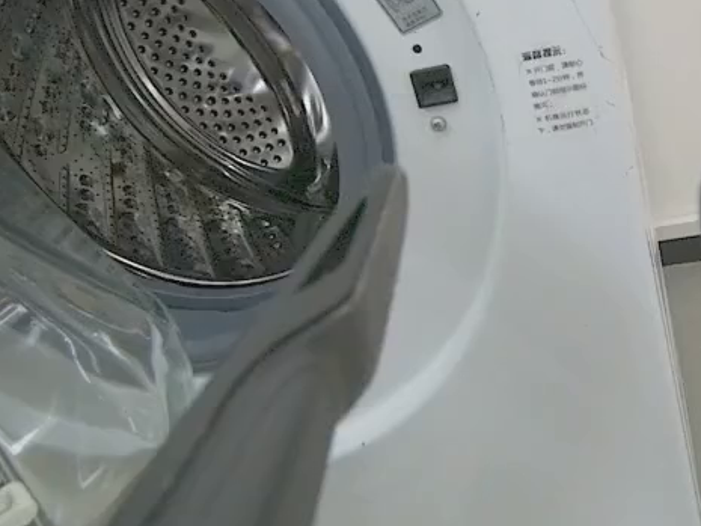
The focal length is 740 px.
Operator: Can you tell how far the surface at 662,146 is from the camera?
Options: 16.1 inches | 7.8 inches | 33.4 inches | 69.1 inches
Robot: 33.4 inches
Operator: Is the surface at 361,492 farther from the camera than the surface at 659,392, or is it the other way around?
Options: the surface at 659,392 | the surface at 361,492
Robot: the surface at 361,492
Operator: For the surface at 287,124 and the surface at 348,474, whose distance to the camera is larger?
Options: the surface at 348,474 | the surface at 287,124
Robot: the surface at 287,124
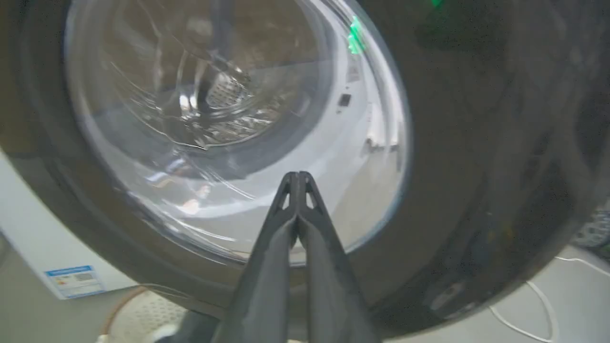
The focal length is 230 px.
Operator: Can you tell how far the surface at 141,308 is from the camera?
Options: 15.6 inches | 31.0 inches
Robot: 15.6 inches
Operator: Is the surface at 80,264 farther from the camera than the surface at 116,296, or is it the other way around?
Options: the surface at 80,264 | the surface at 116,296
Robot: the surface at 116,296
Operator: For the surface at 176,311 and the surface at 55,228, whose distance to the camera is larger?
Options: the surface at 55,228 | the surface at 176,311
Robot: the surface at 176,311
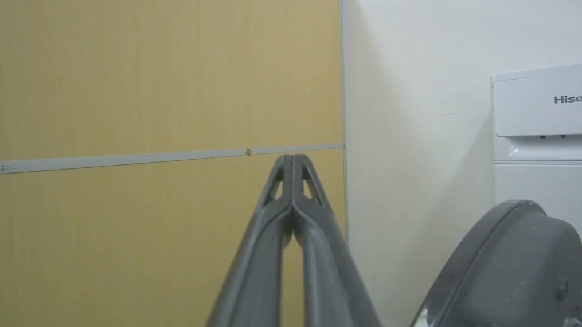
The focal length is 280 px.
Operator: Can you tell how far the surface at 82,228 is from the camera?
Options: 14.1 inches | 40.4 inches | 20.1 inches | 28.5 inches
Robot: 20.1 inches
Operator: Is the surface at 100,257 farther from the camera than the surface at 262,86, or is it the other way around?
Options: the surface at 262,86 | the surface at 100,257
Robot: the surface at 262,86
Operator: For the surface at 445,152 and the surface at 171,278, whose distance to the camera is larger?
Options: the surface at 171,278 | the surface at 445,152
Robot: the surface at 445,152
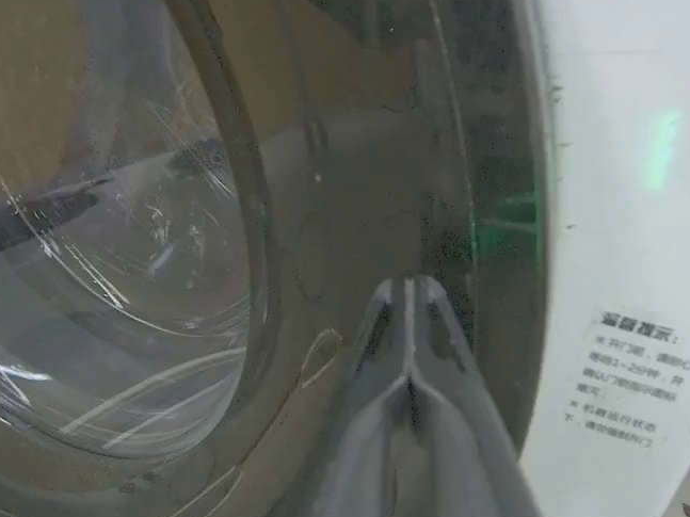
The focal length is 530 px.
Operator: Can you tell how far the surface at 671,248 is from the camera?
Options: 1.3 inches | 9.6 inches | 4.9 inches | 2.5 inches
Robot: 4.9 inches
Operator: Is the surface at 613,141 farther from the camera than the surface at 589,478, or is it the other way around?
Options: the surface at 589,478 | the surface at 613,141
Robot: the surface at 589,478
Operator: For the surface at 630,143 and the surface at 642,385, whose distance to the camera is larger?
Options: the surface at 630,143 | the surface at 642,385
Robot: the surface at 642,385
